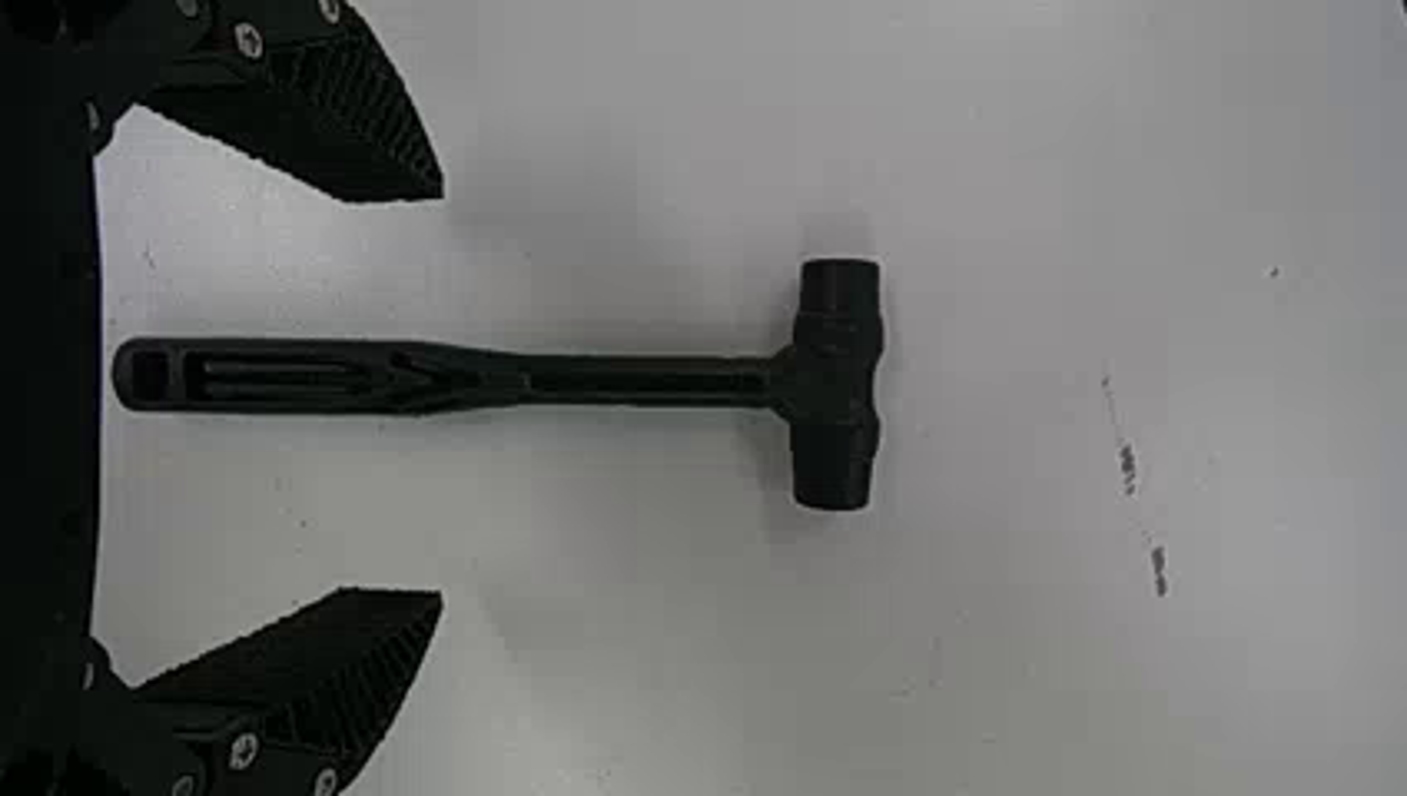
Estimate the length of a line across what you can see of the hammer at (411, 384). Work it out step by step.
Real size ≈ 20.0 cm
Opposite edges: (117, 384), (871, 384)
Size in the image = 871 − 117 = 754 px
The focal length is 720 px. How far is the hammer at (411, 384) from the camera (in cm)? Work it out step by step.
Distance from the camera = focal length × real size / size in the image = 720 × 20.0 / 754 = 19.1 cm
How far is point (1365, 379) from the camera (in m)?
0.24
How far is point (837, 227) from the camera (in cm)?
21.7
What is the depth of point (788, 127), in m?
0.21
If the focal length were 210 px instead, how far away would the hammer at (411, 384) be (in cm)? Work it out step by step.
Distance from the camera = focal length × real size / size in the image = 210 × 20.0 / 754 = 5.6 cm
